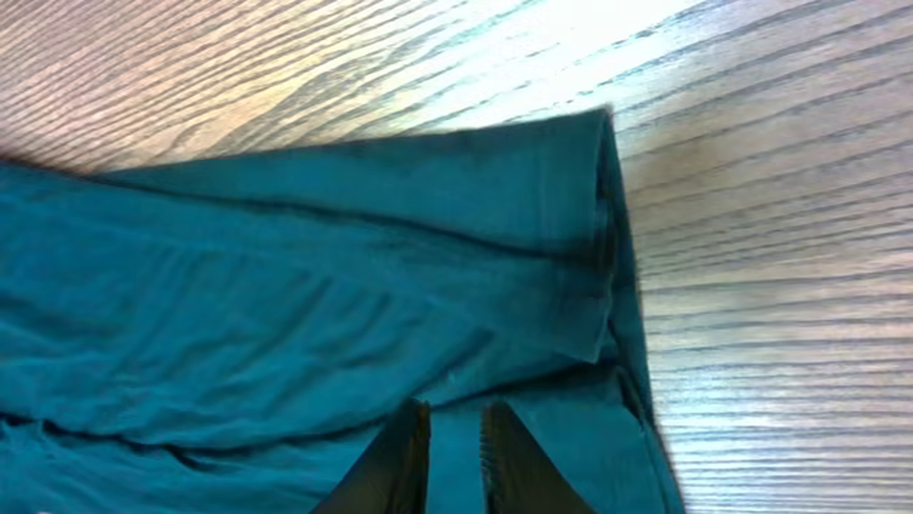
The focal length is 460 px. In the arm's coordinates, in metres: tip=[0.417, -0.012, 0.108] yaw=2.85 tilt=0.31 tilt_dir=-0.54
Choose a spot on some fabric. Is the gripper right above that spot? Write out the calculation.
Fabric: pixel (248, 294)
Where the gripper would land: (533, 250)
Error right in the image ≈ -0.156 m
Error up in the image ≈ -0.044 m
Image right, in the arm's axes = (cos(yaw), sin(yaw)) = (cos(2.85), sin(2.85)) = (-0.958, 0.287)
Image up, in the arm's axes = (-sin(yaw), cos(yaw)) = (-0.287, -0.958)
Move = error right * image right + error up * image up = -0.156 * (-0.958, 0.287) + (-0.044) * (-0.287, -0.958) = (0.162, -0.003) m
New position = tip + move = (0.417, -0.012) + (0.162, -0.003) = (0.579, -0.015) m
Distance to move = sqrt(0.162^2 + (-0.003)^2) = 0.162 m
Lined up (within 0.02 m)? 0.162 >= 0.02, so no
